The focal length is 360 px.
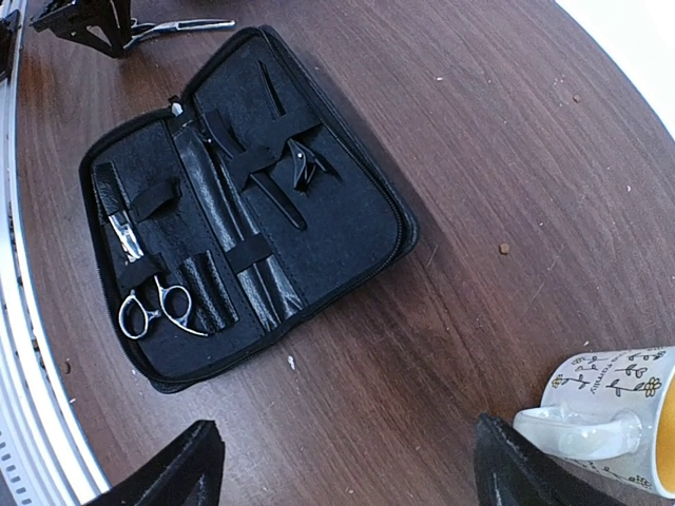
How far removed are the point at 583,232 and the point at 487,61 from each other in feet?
0.636

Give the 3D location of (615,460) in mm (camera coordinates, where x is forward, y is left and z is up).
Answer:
(130, -147, -113)

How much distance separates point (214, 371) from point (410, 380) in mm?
130

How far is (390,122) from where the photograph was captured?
0.923 ft

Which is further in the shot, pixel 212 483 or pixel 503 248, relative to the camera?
pixel 503 248

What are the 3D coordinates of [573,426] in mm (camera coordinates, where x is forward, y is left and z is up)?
(142, -118, -90)

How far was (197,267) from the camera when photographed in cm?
23.0

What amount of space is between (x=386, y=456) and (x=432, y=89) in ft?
0.989

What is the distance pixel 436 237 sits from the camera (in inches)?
10.11

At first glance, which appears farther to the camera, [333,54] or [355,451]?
[333,54]

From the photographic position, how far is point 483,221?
0.263 m

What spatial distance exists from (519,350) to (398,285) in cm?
10.6

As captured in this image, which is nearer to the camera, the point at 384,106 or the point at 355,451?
the point at 355,451

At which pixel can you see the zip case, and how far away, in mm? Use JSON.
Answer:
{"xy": [359, 227], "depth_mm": 214}

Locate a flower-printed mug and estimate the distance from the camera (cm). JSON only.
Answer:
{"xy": [606, 422], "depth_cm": 13.4}

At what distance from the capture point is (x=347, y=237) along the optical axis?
0.710ft

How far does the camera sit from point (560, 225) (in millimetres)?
266

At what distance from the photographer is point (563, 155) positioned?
11.26 inches

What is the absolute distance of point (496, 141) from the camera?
0.283 m
